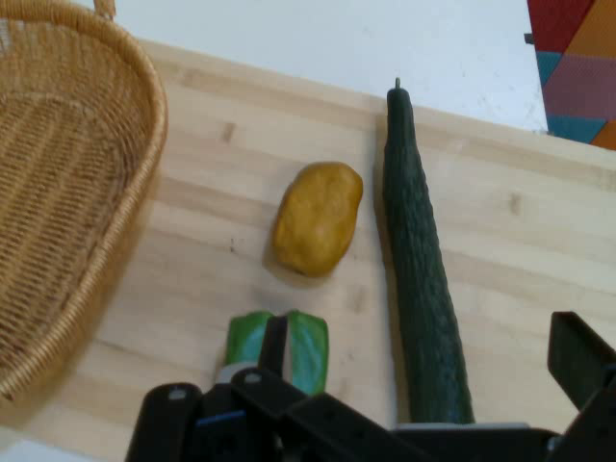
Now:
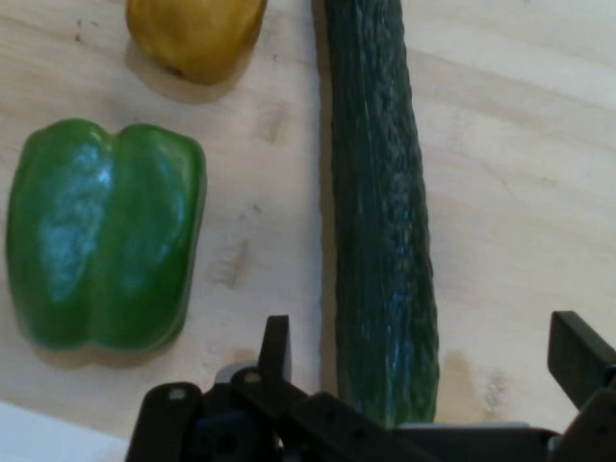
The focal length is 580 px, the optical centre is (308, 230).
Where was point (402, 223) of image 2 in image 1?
[450, 367]
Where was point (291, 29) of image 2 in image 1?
[364, 238]
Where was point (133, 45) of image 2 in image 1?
[269, 255]
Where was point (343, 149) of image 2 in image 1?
[407, 319]
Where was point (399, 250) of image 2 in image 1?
[449, 384]
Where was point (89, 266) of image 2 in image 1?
hidden
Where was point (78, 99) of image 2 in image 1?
[235, 289]
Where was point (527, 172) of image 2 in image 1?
[527, 330]
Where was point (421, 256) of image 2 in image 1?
[463, 388]
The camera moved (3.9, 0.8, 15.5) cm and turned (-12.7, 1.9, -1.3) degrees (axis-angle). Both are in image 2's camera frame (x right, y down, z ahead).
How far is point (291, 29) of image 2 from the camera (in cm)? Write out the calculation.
Same point in image 1: (364, 238)
Lens distortion: small
Without the rotation = (364, 238) rotated by (12.7, -1.9, 1.3) degrees = (347, 109)
Parallax in y = 109 - 29 = 80 px
Pixels from centre = 109 - 230 = -121 px
Depth = (focal length × move down - pixels from centre × move ahead) / parallax = (580 × 0.8 - (-121) × 15.5) / 80 = (464 - (-1875.5)) / 80 = 2339.5 / 80 = 29.2 cm
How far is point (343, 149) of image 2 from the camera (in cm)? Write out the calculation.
Same point in image 1: (407, 319)
Lens distortion: small
Without the rotation = (407, 319) rotated by (12.7, -1.9, 1.3) degrees = (386, 192)
Parallax in x = 386 - 343 = 43 px
Pixels from centre = 386 - 308 = 78 px
Depth = (focal length × move right - pixels from centre × move ahead) / parallax = (580 × 3.9 - 78 × 15.5) / 43 = (2262 - 1209) / 43 = 1053 / 43 = 24.5 cm
